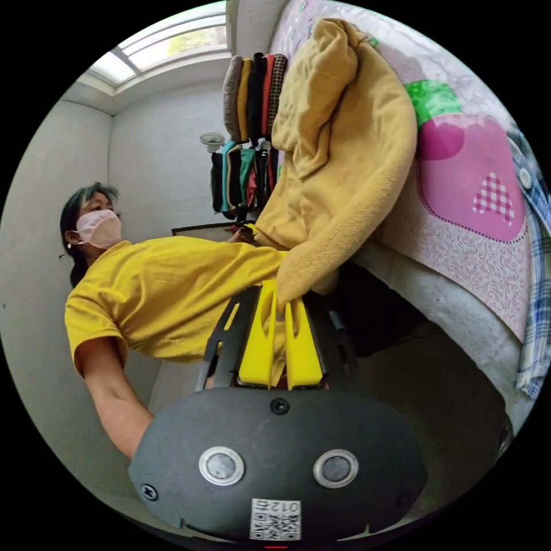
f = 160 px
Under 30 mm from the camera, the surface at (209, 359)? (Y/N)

N

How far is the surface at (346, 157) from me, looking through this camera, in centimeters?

23.7 cm

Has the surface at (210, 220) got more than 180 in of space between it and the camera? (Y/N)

N

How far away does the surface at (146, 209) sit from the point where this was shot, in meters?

1.982 m

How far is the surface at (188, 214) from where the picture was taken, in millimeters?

2170 mm

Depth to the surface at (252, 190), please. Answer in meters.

0.928 m

